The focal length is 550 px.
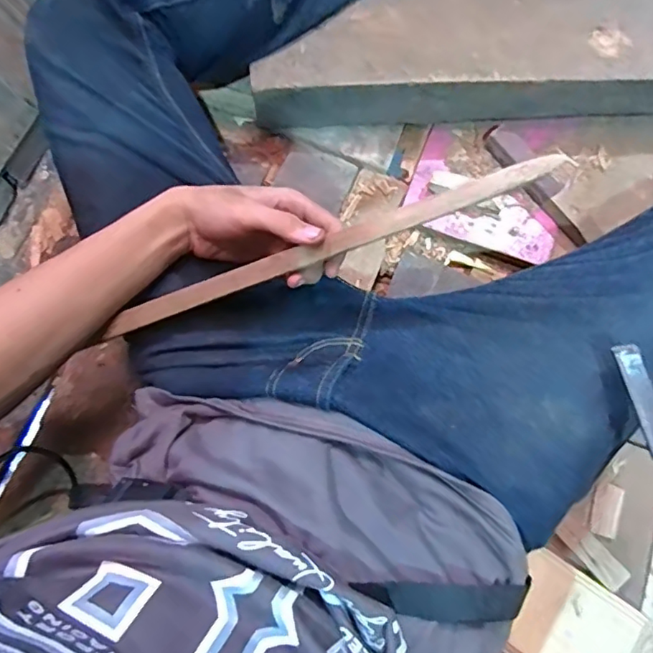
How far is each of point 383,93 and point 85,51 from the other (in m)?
0.310

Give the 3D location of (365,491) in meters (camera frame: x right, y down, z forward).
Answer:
(0.026, 0.111, 0.365)

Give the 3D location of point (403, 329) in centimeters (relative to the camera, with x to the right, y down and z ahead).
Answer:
(6.5, 0.3, 46.2)

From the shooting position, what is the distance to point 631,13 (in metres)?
0.637

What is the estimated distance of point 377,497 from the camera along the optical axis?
366 mm

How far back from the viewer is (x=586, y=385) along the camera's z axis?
1.427 ft

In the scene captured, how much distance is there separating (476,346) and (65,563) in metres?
0.331

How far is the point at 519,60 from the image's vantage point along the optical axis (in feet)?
1.983

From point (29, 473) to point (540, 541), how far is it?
50.6 cm

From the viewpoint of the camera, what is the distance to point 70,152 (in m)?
0.496

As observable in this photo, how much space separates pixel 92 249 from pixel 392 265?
0.360 metres

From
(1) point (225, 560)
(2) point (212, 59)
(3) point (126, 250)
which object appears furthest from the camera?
(2) point (212, 59)

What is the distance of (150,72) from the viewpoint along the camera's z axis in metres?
0.482

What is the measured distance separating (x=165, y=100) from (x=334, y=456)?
342mm

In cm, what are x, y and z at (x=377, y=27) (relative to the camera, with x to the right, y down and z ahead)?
(5.6, -32.8, 60.0)

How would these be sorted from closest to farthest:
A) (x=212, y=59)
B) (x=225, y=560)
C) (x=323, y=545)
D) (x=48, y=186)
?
(x=225, y=560)
(x=323, y=545)
(x=212, y=59)
(x=48, y=186)

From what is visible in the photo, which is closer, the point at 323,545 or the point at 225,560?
the point at 225,560

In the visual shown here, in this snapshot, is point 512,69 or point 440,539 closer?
point 440,539

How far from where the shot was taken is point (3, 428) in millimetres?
587

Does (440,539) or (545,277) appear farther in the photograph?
(545,277)

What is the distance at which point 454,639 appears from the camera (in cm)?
36.9

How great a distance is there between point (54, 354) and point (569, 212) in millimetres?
565

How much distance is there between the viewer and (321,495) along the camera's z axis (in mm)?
351
